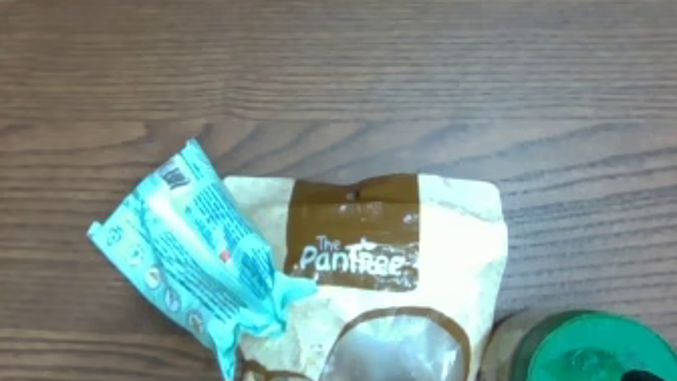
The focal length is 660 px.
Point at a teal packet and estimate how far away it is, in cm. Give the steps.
Position in the image: (178, 240)
Edge pixels: (158, 306), (248, 226)
Span in the image = √((248 − 158)² + (306 − 226)²) = 120 px
Real span ≈ 6.3 cm
Depth = focal length × real span / span in the image = 660 × 6.3 / 120 = 34.6 cm
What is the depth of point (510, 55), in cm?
37.7
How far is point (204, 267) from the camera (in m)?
0.326
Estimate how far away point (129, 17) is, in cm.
40.4
